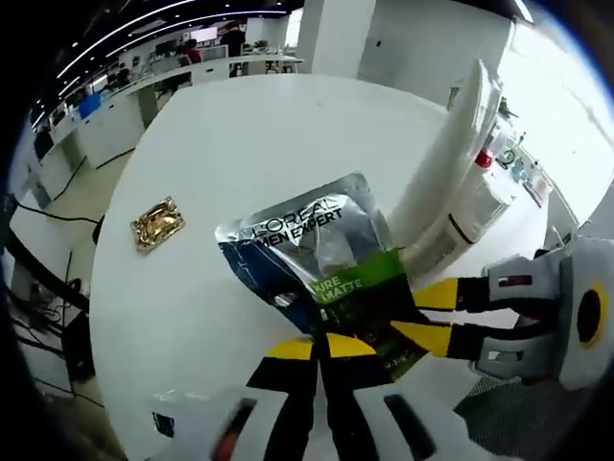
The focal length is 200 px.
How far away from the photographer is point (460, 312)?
0.169 meters

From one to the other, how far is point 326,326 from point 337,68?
294.7 centimetres

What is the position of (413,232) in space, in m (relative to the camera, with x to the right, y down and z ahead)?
(0.074, -0.007, 0.143)

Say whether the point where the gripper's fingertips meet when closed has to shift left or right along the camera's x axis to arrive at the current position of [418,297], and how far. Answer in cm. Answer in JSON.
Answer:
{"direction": "right", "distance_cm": 7.1}

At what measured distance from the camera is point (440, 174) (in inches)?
3.84

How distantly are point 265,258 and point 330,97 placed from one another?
589mm

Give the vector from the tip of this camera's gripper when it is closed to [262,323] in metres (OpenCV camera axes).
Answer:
(-0.039, 0.011, 0.019)

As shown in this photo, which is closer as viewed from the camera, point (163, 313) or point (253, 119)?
point (163, 313)

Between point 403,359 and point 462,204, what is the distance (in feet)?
0.395

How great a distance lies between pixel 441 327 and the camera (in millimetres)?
102

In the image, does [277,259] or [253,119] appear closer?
[277,259]

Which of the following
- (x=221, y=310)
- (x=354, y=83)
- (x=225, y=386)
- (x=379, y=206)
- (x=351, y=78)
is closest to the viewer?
(x=225, y=386)

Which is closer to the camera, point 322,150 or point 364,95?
point 322,150

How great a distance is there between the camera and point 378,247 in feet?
0.425

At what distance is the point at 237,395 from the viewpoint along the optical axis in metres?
0.049

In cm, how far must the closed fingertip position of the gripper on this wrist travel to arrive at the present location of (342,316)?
2.0

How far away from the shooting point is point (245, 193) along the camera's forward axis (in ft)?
0.712

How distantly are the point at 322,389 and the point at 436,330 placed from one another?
0.090m

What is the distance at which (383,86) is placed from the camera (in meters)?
0.886

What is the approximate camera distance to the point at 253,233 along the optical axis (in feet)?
0.405

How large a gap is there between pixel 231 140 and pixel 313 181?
0.553ft

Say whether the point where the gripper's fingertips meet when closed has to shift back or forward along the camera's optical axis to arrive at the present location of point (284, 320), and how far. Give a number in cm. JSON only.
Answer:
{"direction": "forward", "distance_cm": 2.3}

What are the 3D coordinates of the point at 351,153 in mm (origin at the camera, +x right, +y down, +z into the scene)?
(57, -144, 302)

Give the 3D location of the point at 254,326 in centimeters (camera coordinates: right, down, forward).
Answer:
(-4.7, 6.4, 14.1)

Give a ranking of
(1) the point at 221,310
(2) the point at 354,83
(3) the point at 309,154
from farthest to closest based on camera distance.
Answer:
(2) the point at 354,83 → (3) the point at 309,154 → (1) the point at 221,310

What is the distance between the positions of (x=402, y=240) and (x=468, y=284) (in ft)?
0.216

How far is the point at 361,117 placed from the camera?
1.377 ft
